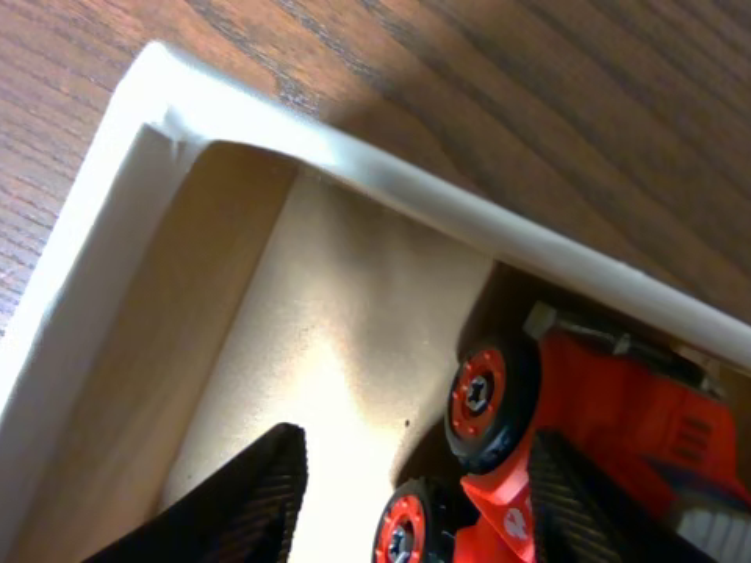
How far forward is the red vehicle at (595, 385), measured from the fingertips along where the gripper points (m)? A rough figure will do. 0.01
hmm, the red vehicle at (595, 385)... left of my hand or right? right
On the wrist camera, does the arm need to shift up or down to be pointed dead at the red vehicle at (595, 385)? up
